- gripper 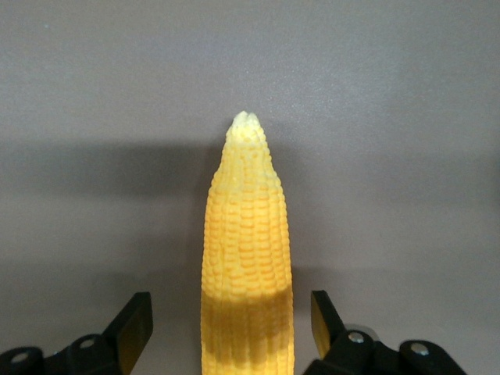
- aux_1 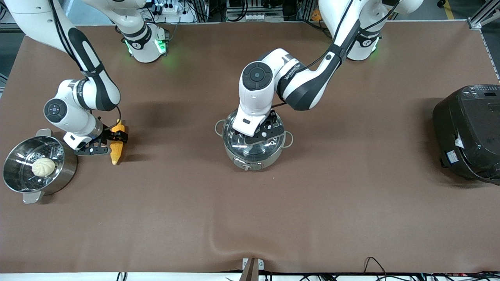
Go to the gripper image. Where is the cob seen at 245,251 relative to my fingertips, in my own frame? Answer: 0.8 centimeters right; 3.7 centimeters up; 3.0 centimeters back.
